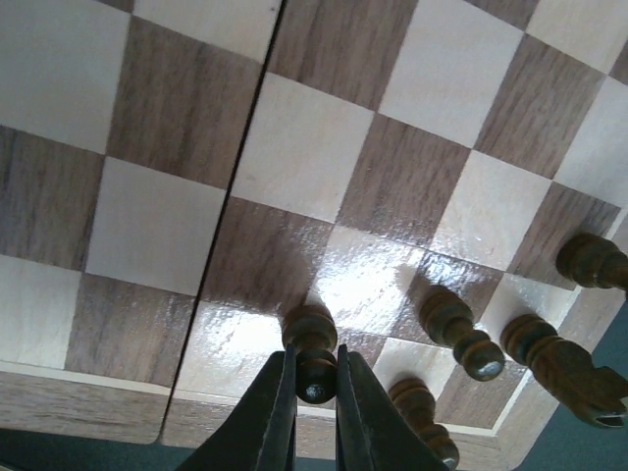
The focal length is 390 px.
* **depth offset pixel (589, 454) relative to pixel (546, 384) (millimetres):** 92
* **which farther pixel (313, 94) vs pixel (594, 433):** pixel (594, 433)
* **closest between pixel (202, 369) and pixel (58, 179):** pixel (58, 179)
* **pixel (456, 273) range from camera (millimetres):** 118
* **distance between pixel (456, 273) and pixel (202, 369) (millimetres):** 82
* **range pixel (594, 433) to pixel (58, 179) (millimetres):** 261
* **3D dist pixel (589, 454) to pixel (313, 94) (millimetres):** 241
